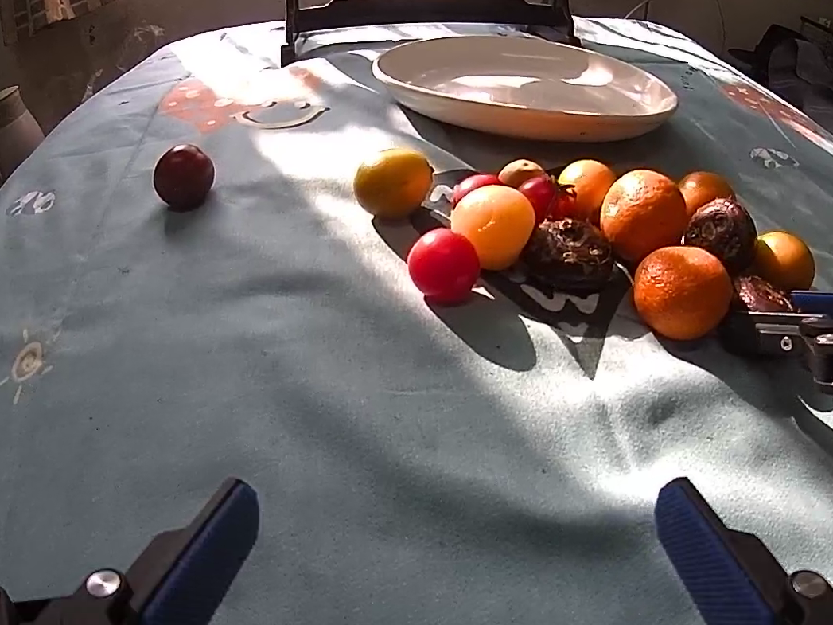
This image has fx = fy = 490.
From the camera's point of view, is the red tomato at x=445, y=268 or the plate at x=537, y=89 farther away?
the plate
